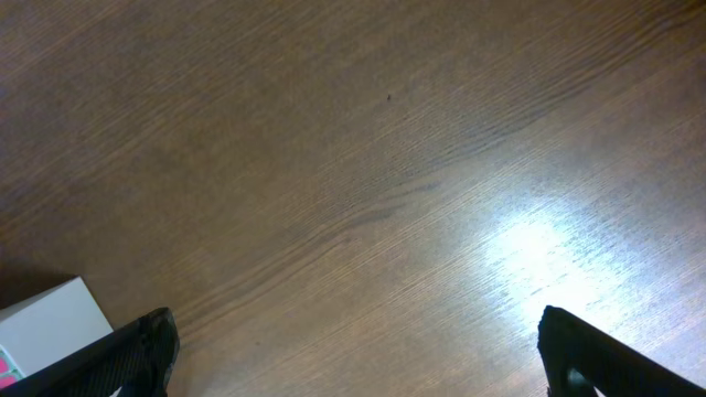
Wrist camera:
Q: In this picture, how far from the camera is pixel [161, 232] in centimetres? Roughly is fine. Spell it out.
A: thirty-three centimetres
Q: What is the depth value of pixel [624, 137] in centimetres? Roughly is fine. Spell it out.
A: thirty-four centimetres
Q: Give me the depth of pixel [192, 213]. Answer in centimetres. Roughly is fine. Spell it out.
A: thirty-three centimetres
Q: I need the actual distance from pixel [78, 88] to pixel [161, 232], not the on-screen one. Answer in centimetres. Roughly is fine. Spell it out.
A: fourteen centimetres
Q: Looking at this photo, what's the depth of pixel [537, 98] in centimetres? Roughly is fine. Spell it out.
A: thirty-three centimetres
Q: Please determine how far apart pixel [639, 349] and pixel [192, 213] are. Answer in centimetres. Roughly is fine. Spell it out.
A: forty-eight centimetres
Q: From where the camera stands, is pixel [78, 88] or pixel [639, 349] closer?
A: pixel [78, 88]
Q: please estimate depth for pixel [113, 311]
Answer in centimetres. Roughly is fine. Spell it out.
A: thirty-four centimetres
